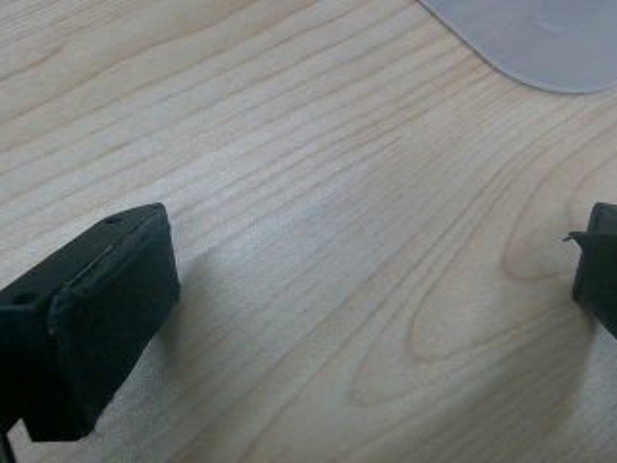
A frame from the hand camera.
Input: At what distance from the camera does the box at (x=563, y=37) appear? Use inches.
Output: About 5 in.
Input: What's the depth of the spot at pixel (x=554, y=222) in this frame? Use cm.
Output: Roughly 10 cm from the viewpoint.
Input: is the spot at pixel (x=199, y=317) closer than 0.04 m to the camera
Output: no
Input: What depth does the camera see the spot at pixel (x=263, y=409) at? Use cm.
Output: Somewhere near 9 cm.
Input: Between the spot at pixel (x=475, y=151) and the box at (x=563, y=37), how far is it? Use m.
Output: I'd say 0.05 m.
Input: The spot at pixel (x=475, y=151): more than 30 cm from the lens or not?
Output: no
